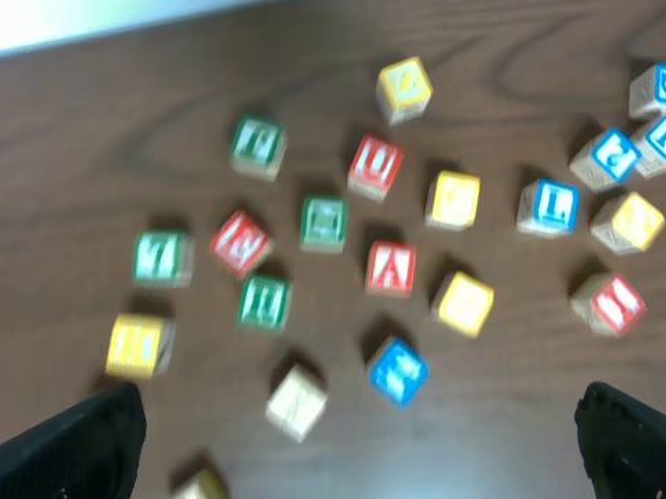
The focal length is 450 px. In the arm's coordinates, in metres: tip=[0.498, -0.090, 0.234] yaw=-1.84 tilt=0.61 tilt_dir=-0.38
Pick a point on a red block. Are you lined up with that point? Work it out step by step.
Red block: pixel (391, 257)
Where the gripper would land if lowered straight down: (329, 344)
Error right in the image ≈ 0.041 m
Error up in the image ≈ 0.060 m
Image right, in the arm's axes = (cos(yaw), sin(yaw)) = (cos(-1.84), sin(-1.84)) = (-0.266, -0.964)
Image up, in the arm's axes = (-sin(yaw), cos(yaw)) = (0.964, -0.266)
Move = error right · image right + error up · image up = 0.041 · (-0.266, -0.964) + 0.060 · (0.964, -0.266) = (0.047, -0.055) m
Target = tip + move = (0.498, -0.090) + (0.047, -0.055) = (0.545, -0.145) m
Distance to move = √(0.047² + (-0.055)²) = 0.072 m
Lined up (within 0.02 m)? 0.072 ≥ 0.02, so no
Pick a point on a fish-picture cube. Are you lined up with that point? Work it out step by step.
Fish-picture cube: pixel (404, 90)
Where the gripper would land if lowered straight down: (329, 344)
Error right in the image ≈ 0.049 m
Error up in the image ≈ 0.179 m
Image right, in the arm's axes = (cos(yaw), sin(yaw)) = (cos(-1.84), sin(-1.84)) = (-0.266, -0.964)
Image up, in the arm's axes = (-sin(yaw), cos(yaw)) = (0.964, -0.266)
Move = error right · image right + error up · image up = 0.049 · (-0.266, -0.964) + 0.179 · (0.964, -0.266) = (0.160, -0.095) m
Target = tip + move = (0.498, -0.090) + (0.160, -0.095) = (0.658, -0.185) m
Distance to move = √(0.160² + (-0.095)²) = 0.186 m
Lined up (within 0.02 m)? 0.186 ≥ 0.02, so no
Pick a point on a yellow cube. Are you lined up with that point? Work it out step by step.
Yellow cube: pixel (462, 302)
Where the gripper would land if lowered straight down: (329, 344)
Error right in the image ≈ 0.088 m
Error up in the image ≈ 0.030 m
Image right, in the arm's axes = (cos(yaw), sin(yaw)) = (cos(-1.84), sin(-1.84)) = (-0.266, -0.964)
Image up, in the arm's axes = (-sin(yaw), cos(yaw)) = (0.964, -0.266)
Move = error right · image right + error up · image up = 0.088 · (-0.266, -0.964) + 0.030 · (0.964, -0.266) = (0.006, -0.093) m
Target = tip + move = (0.498, -0.090) + (0.006, -0.093) = (0.504, -0.183) m
Distance to move = √(0.006² + (-0.093)²) = 0.093 m
Lined up (within 0.02 m)? 0.093 ≥ 0.02, so no
